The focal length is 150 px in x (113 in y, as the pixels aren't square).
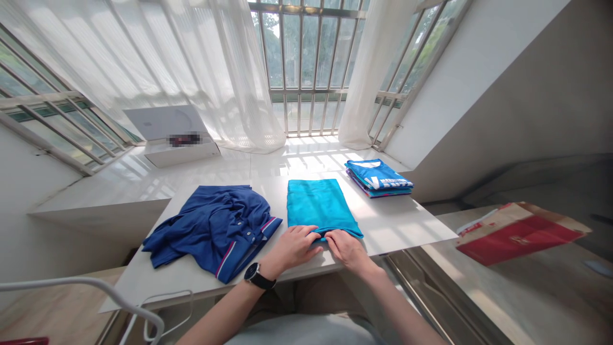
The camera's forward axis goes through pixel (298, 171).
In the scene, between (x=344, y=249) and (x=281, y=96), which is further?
(x=281, y=96)

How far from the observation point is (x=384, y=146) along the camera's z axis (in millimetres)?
1018

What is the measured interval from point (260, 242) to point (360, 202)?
0.385 metres

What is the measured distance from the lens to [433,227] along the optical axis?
1.555 ft

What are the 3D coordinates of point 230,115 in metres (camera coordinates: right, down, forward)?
(-0.442, -0.481, 0.959)

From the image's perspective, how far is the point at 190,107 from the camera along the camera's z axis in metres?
0.930

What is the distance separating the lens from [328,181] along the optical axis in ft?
2.091

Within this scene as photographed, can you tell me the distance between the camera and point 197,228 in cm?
43.4

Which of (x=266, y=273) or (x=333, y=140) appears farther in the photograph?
(x=333, y=140)

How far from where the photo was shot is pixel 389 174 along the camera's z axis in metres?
0.572

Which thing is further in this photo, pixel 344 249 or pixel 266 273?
pixel 344 249

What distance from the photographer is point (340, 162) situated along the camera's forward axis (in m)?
0.934

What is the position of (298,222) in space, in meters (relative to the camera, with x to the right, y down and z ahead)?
(0.000, 0.212, 0.468)

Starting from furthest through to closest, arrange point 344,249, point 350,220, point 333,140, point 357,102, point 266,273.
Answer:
point 333,140
point 357,102
point 350,220
point 344,249
point 266,273

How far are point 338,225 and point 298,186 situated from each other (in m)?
0.242

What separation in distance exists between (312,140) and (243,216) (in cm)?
93.0

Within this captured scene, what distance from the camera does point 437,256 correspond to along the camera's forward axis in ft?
2.072

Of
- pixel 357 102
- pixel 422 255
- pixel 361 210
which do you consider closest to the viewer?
pixel 361 210

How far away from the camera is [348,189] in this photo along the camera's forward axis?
621 millimetres

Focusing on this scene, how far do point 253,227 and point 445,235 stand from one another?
58.7 centimetres

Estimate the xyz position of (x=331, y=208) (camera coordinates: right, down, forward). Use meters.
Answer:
(0.116, 0.169, 0.523)

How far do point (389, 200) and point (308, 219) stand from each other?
1.087 feet

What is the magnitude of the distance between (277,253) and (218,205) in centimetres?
29.8
